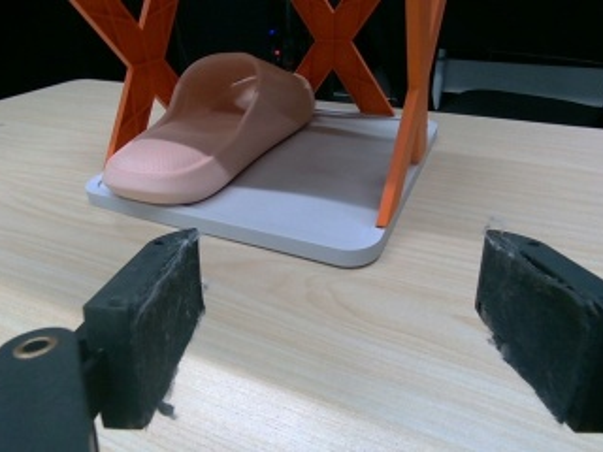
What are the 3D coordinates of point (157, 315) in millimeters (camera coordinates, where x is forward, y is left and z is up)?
(73, 26, -16)

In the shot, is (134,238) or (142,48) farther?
(142,48)

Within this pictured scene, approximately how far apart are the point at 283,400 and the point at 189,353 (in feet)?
0.173

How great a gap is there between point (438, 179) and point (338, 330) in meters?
0.189

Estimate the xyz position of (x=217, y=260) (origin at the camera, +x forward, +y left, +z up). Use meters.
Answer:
(0.256, 0.052, -0.022)

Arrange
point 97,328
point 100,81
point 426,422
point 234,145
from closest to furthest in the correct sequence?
point 97,328
point 426,422
point 234,145
point 100,81

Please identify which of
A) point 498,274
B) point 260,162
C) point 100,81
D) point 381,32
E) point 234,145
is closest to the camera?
point 498,274

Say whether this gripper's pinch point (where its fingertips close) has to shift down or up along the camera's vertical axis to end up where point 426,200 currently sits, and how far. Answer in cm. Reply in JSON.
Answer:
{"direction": "up", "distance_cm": 2.6}

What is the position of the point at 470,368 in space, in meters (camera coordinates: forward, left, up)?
(0.184, -0.076, -0.064)

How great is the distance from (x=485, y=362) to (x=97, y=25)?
0.341m

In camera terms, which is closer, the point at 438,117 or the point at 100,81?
the point at 438,117

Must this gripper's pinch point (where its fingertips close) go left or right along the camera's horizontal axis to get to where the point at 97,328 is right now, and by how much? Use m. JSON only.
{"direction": "left", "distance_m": 0.042}

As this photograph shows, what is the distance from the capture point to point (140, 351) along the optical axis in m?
0.067

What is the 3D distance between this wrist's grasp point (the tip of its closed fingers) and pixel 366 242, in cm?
13.6

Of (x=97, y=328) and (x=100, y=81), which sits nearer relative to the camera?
(x=97, y=328)

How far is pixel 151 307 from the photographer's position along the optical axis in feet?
0.232

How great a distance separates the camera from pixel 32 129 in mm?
480

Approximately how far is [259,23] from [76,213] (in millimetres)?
1604

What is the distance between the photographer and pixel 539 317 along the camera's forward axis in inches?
3.01

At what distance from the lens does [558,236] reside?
0.269 meters

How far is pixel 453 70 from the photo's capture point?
6.245 ft

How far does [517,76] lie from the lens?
1.704m

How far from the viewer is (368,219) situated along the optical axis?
269mm

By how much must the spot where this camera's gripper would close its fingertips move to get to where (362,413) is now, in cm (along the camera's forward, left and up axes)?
(5.5, -1.6, -7.0)

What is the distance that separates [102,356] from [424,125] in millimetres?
299

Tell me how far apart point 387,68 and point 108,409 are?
233.9 cm

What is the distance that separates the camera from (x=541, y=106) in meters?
1.172
